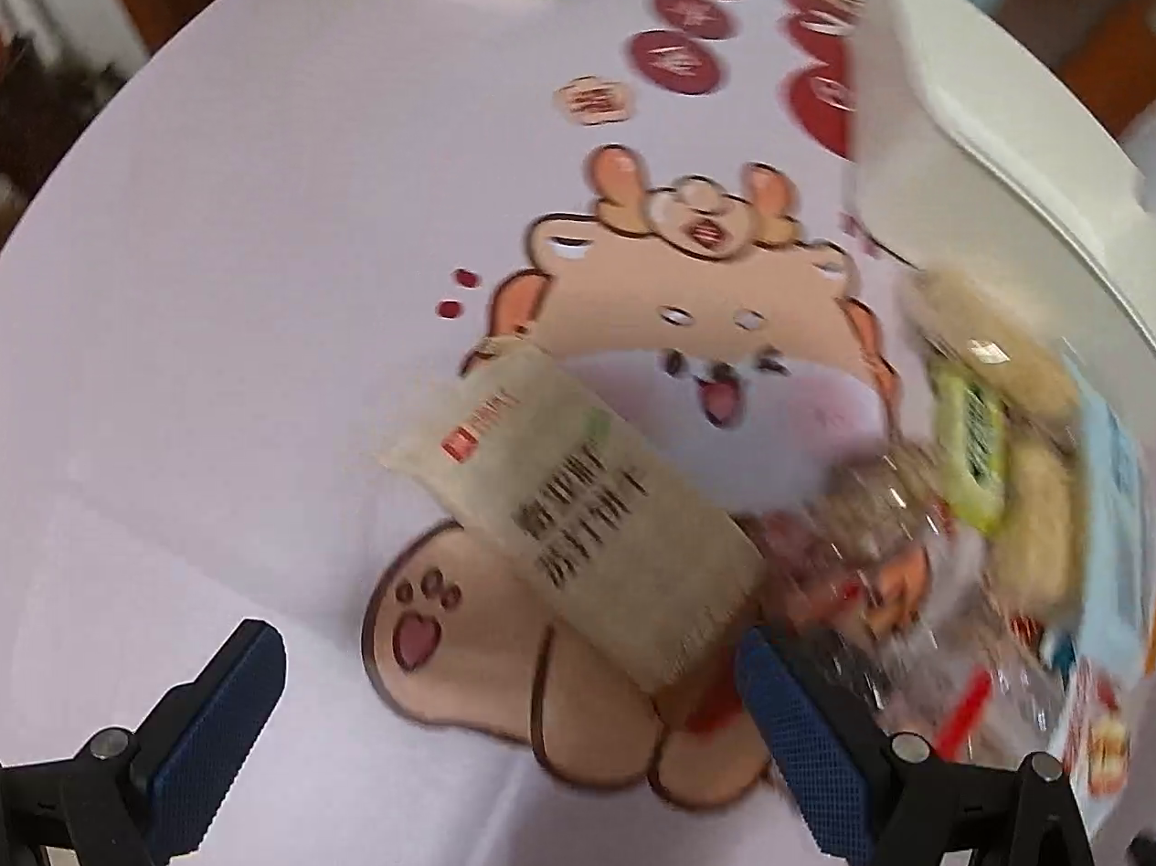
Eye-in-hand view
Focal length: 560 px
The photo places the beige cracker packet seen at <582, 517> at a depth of 20.4 cm.
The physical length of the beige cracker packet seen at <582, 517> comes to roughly 14.0 cm.
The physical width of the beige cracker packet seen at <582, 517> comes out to 6.8 cm.
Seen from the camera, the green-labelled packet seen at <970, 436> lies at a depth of 19.9 cm.
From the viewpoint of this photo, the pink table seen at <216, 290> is 22.7 cm away.
